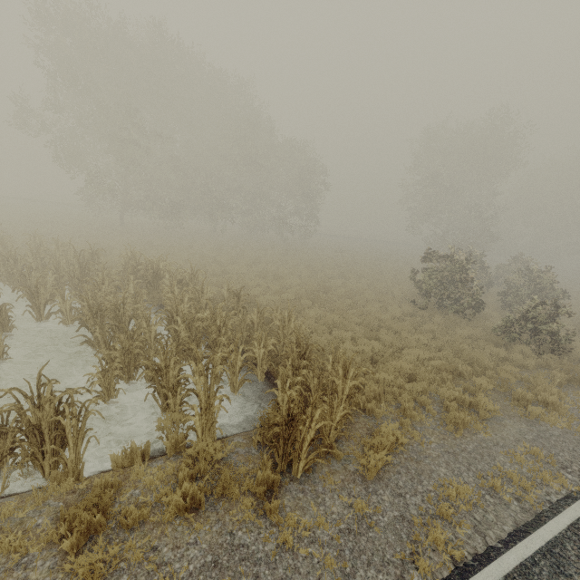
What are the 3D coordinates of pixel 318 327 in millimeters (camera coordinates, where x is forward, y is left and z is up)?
(11039, -1087, -1432)

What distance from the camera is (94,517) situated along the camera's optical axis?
3873 millimetres

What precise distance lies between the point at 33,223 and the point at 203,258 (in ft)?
50.3

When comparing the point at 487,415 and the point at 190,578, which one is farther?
the point at 487,415

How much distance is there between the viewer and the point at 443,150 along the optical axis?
3366 cm

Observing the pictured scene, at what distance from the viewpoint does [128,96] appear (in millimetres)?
22172

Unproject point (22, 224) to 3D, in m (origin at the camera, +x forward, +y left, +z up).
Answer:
(23.39, 21.60, 5.30)

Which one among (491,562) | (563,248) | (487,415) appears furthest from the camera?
(563,248)

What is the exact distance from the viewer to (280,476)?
5.20 meters

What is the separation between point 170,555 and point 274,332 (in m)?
6.46

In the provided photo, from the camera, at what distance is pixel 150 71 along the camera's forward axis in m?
23.1

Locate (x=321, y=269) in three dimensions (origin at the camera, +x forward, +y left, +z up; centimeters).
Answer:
(2238, -241, 157)

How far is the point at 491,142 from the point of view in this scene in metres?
30.6

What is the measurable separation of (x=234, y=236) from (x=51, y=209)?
21.6 meters

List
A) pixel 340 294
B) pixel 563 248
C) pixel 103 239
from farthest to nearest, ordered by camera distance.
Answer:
1. pixel 563 248
2. pixel 103 239
3. pixel 340 294

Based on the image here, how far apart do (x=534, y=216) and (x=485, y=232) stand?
1931 centimetres

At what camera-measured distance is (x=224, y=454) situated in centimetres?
534

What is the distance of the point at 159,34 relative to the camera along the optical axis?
22.4 metres

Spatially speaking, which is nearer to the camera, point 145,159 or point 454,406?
point 454,406

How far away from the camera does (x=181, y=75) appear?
80.8 ft

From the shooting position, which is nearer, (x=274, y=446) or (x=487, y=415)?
(x=274, y=446)
